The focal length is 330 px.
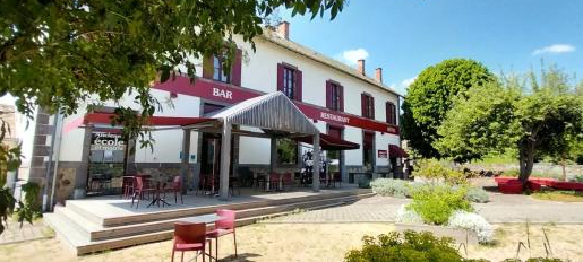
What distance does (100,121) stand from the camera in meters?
8.07

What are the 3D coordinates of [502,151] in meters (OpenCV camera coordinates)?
(9.05, 0.90, 13.96)

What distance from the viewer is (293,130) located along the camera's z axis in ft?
37.5

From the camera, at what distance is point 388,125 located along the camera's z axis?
2278cm

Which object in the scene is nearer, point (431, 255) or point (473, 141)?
point (431, 255)

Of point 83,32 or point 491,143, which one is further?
point 491,143

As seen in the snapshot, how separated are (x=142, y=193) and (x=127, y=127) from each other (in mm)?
7006

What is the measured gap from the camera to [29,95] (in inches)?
105

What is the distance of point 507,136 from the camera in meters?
13.3

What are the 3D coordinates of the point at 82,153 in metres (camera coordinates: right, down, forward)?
(-6.27, 0.66, 10.28)

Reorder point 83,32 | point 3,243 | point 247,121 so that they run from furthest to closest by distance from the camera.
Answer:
point 247,121, point 3,243, point 83,32

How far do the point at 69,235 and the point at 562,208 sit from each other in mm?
13461

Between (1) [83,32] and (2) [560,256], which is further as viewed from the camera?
(2) [560,256]

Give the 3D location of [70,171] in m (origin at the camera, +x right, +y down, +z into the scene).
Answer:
(-6.43, 1.17, 10.01)

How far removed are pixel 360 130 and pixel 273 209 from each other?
1197 cm

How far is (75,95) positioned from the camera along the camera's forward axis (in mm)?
3355

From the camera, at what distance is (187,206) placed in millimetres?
8394

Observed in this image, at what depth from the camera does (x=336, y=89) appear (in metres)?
19.3

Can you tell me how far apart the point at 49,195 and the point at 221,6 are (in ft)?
33.1

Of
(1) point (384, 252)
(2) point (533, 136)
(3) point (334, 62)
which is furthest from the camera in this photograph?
(3) point (334, 62)

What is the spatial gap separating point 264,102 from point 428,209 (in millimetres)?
5915

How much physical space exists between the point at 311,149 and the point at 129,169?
8.82m

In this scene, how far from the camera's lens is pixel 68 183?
392 inches
